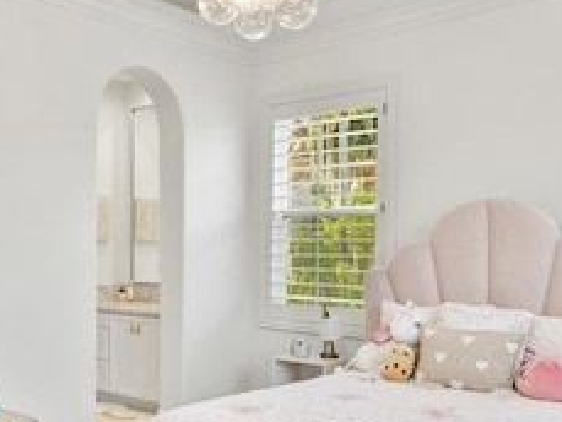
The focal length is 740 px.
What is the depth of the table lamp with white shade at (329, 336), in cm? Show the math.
Endpoints: (324, 302), (329, 361)
True size ≈ 38.5 cm
Size in pixels = √((329 − 324)² + (361 − 302)²) = 59 px
Distance = focal length × true size / size in pixels = 740 × 38.5 / 59 = 482.9 cm
